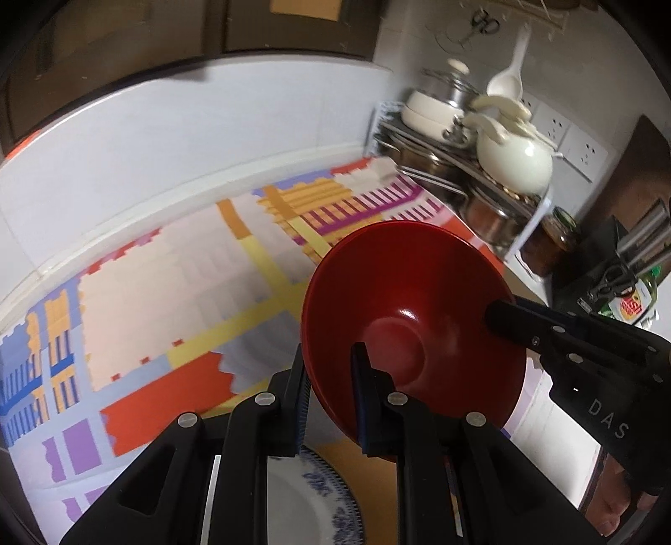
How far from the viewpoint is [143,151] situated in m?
0.247

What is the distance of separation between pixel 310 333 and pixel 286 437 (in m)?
0.042

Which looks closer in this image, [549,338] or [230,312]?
[549,338]

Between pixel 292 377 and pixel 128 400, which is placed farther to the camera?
pixel 128 400

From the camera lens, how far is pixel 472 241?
43.7cm

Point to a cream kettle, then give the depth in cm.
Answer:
(514, 162), 30.1 cm

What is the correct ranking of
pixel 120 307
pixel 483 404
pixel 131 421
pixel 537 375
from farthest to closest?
pixel 537 375 → pixel 120 307 → pixel 131 421 → pixel 483 404

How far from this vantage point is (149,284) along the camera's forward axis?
0.283 m

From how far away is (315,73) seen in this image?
325mm

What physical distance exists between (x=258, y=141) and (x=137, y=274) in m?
0.283

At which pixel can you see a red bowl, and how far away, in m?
[403,302], 0.148 m

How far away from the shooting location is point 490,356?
0.116 meters

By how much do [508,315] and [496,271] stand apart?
2.5 cm

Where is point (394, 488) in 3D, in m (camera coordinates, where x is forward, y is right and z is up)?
(0.189, 0.061, -0.199)

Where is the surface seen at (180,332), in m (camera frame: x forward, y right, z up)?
(0.257, -0.174, -0.054)

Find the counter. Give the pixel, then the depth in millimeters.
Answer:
(176, 294), 284 millimeters

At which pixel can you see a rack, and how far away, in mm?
[469,163], 390 mm

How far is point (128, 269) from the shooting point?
0.285 m

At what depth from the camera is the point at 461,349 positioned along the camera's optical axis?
132 millimetres

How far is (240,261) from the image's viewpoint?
1.082 feet

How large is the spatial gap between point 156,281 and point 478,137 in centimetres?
56.5
